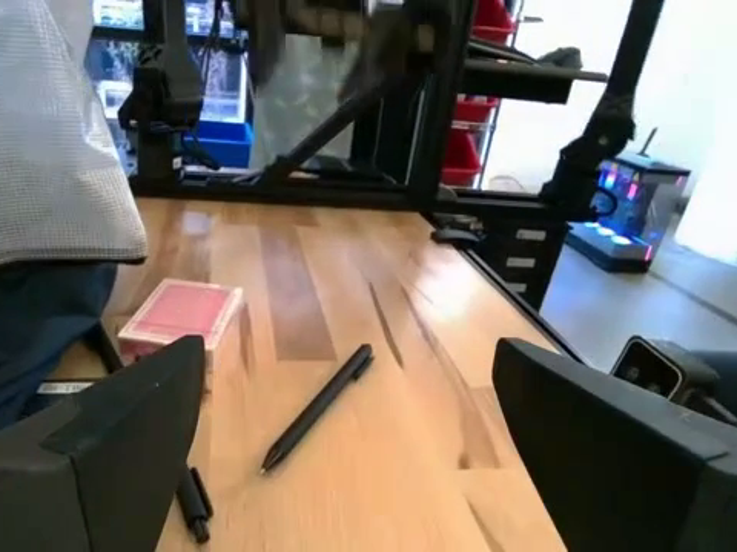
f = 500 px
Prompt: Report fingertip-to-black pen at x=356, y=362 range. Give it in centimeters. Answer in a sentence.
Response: The black pen at x=356, y=362 is 24.2 centimetres away.

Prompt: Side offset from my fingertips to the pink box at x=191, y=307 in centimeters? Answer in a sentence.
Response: I'd say 9.5 centimetres left.

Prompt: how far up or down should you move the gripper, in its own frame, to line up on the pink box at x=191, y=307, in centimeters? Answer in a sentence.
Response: Go 9.2 centimetres down.

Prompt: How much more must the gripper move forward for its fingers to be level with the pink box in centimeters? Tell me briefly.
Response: Close to 24.9 centimetres.

